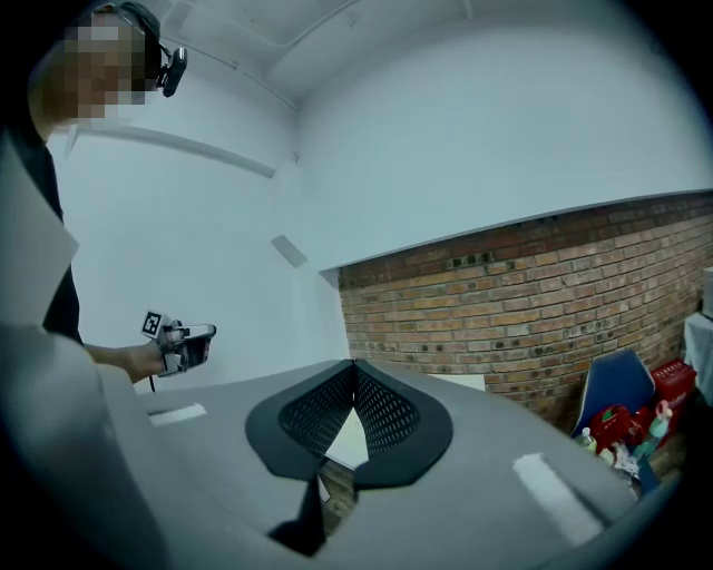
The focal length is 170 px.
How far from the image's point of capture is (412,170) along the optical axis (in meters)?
0.662

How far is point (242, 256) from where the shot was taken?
792 mm

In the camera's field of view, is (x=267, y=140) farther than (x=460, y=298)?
Yes

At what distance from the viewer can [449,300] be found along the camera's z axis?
2.460 feet

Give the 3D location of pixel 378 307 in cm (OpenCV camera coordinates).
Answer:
(12.0, 16.1, 97.1)

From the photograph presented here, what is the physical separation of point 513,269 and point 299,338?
1193mm

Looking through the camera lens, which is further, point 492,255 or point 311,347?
point 311,347

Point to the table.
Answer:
(474, 429)

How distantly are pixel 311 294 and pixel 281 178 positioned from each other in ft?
2.493

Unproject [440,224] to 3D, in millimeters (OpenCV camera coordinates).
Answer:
(335, -227, 623)

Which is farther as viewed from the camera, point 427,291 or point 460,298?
point 427,291

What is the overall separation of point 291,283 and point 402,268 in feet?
2.216

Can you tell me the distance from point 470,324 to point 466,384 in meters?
0.283

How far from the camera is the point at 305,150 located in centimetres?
105.4

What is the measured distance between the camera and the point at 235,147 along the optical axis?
0.710 meters

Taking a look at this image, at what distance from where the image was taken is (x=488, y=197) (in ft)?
1.669

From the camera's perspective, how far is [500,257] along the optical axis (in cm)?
61.2

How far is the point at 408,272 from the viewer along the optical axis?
0.862 meters
